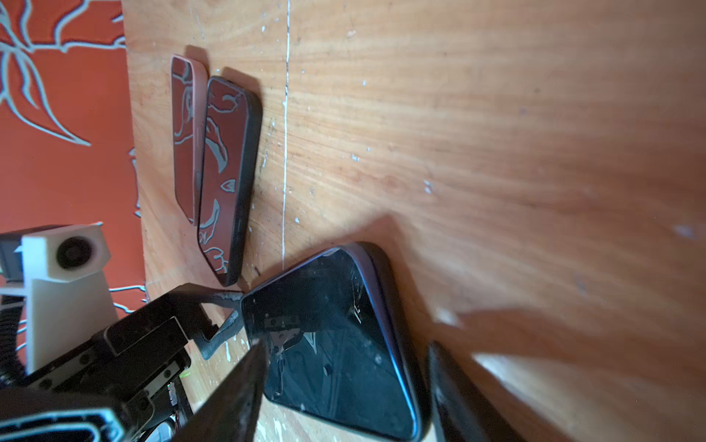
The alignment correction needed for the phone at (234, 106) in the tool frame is 7.3 cm left and 7.3 cm up.
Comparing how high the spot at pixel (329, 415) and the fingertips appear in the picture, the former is lower.
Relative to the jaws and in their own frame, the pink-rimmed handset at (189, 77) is 13.0 cm left, 9.0 cm up and 17.9 cm forward.
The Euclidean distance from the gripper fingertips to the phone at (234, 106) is 15.8 cm.
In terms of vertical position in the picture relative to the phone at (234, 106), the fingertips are further down.
